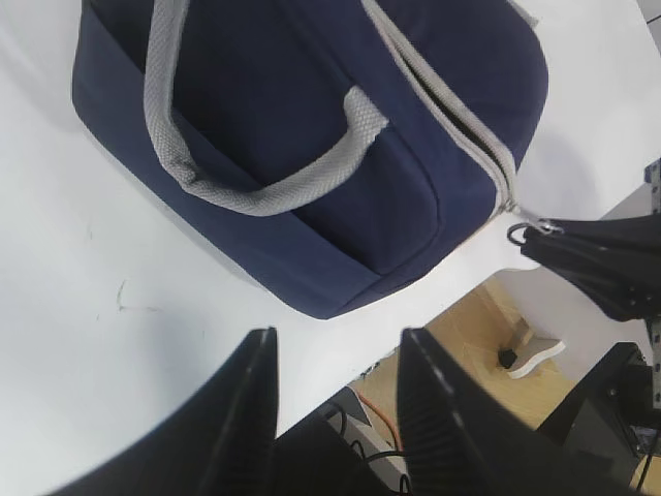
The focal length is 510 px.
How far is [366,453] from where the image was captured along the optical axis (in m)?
0.885

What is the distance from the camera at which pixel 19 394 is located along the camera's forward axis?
0.326 m

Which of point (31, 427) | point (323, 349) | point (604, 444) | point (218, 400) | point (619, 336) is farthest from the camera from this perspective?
point (619, 336)

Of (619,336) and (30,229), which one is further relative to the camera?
(619,336)

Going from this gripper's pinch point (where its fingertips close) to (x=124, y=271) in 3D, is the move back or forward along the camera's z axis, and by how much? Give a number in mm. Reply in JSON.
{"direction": "forward", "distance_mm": 243}

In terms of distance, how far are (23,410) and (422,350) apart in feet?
1.059

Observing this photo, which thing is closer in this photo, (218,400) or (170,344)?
(218,400)

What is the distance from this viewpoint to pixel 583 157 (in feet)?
2.016

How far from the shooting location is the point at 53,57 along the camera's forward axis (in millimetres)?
363

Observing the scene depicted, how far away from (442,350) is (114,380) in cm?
31.2

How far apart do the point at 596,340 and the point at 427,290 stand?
1036mm

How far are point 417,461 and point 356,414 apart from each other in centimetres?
98.8

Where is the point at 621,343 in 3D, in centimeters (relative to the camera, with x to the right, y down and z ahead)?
(35.2, 13.7, 62.2)

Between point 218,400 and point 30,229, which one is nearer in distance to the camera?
point 218,400

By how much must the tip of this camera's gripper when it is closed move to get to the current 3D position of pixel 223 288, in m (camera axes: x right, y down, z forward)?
(-0.085, 0.013, 0.274)

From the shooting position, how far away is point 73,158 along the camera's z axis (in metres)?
0.359

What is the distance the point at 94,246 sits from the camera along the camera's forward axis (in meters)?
0.357

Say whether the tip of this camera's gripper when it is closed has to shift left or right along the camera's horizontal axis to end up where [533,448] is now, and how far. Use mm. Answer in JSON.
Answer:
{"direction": "right", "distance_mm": 26}

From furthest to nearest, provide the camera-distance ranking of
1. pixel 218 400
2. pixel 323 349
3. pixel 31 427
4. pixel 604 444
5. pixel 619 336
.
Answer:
pixel 619 336, pixel 604 444, pixel 323 349, pixel 31 427, pixel 218 400

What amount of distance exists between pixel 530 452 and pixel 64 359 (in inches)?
13.49

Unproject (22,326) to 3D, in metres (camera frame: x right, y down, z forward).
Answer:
(-0.200, 0.062, 0.332)

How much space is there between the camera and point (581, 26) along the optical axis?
651mm

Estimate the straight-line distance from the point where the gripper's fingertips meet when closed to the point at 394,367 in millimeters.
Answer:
1179

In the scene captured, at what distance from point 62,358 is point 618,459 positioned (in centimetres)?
57.0

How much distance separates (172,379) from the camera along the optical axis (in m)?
0.370

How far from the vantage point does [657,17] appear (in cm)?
72.9

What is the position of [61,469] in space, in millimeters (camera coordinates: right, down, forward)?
(-175, 155, 332)
